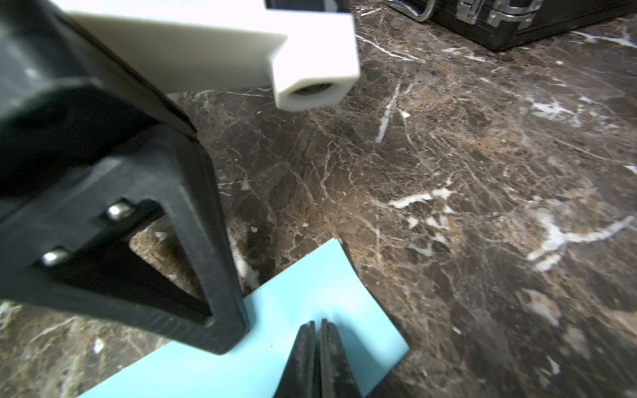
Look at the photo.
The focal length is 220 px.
[request] What distance is there between the paper at (310, 286) and the spot at (369, 65), in m?
[reply] 0.222 m.
[request] The spot at (354, 112) is how far from the camera, in m?
[reply] 0.192 m.
[request] Which is closer: the spot at (229, 222), the paper at (310, 286)?
[reply] The paper at (310, 286).
